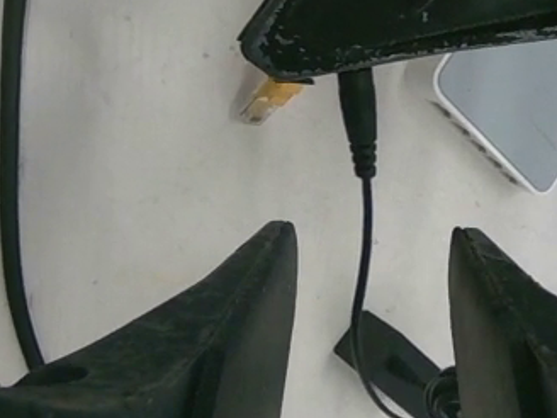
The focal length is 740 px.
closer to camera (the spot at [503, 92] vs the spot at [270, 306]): spot at [270, 306]
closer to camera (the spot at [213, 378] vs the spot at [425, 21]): spot at [213, 378]
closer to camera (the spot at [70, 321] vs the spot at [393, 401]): spot at [70, 321]
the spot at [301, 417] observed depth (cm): 36.2
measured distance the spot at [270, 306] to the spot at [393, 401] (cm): 25.4
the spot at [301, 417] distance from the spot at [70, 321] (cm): 12.3
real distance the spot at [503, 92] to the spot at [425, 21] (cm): 20.7
